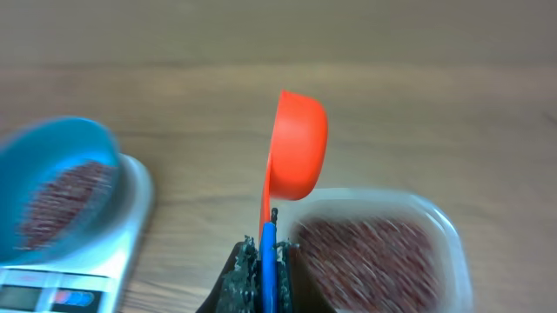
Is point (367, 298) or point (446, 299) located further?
point (367, 298)

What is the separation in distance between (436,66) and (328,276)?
0.381m

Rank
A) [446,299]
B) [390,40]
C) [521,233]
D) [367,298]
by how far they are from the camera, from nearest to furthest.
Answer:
[446,299]
[367,298]
[521,233]
[390,40]

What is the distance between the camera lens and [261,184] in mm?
378

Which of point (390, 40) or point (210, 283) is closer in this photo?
point (210, 283)

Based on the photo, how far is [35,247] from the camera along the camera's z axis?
30.9 cm

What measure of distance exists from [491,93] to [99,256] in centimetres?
57.0

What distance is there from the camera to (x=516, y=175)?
342 millimetres

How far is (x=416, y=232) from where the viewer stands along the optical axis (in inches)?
11.11

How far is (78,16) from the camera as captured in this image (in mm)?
473

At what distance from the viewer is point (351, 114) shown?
1.387 feet

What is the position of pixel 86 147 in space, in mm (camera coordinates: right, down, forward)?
(-247, -10, 365)

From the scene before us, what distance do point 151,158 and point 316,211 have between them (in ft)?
0.876

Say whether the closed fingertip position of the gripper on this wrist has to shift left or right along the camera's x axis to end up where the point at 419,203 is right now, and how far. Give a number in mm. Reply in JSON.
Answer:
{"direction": "right", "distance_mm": 135}

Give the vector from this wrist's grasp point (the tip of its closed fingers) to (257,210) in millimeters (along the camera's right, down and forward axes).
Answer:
(-24, 36, 264)

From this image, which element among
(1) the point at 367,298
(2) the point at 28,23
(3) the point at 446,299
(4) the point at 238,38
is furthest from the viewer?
(2) the point at 28,23

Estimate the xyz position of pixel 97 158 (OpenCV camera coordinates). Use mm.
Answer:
(-238, 5, 372)

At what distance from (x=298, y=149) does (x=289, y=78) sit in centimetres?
36.1

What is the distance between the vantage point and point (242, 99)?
0.465 meters

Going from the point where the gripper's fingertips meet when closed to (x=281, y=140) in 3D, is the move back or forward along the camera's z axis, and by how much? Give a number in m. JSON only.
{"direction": "forward", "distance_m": 0.045}

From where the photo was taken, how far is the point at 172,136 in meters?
0.441

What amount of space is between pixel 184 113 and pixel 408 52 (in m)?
0.373

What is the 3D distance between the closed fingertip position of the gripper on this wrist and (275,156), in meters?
0.056

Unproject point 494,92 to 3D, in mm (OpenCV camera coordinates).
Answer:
(322, -92, 413)

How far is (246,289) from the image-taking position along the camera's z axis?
0.064 m

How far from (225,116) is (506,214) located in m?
0.388
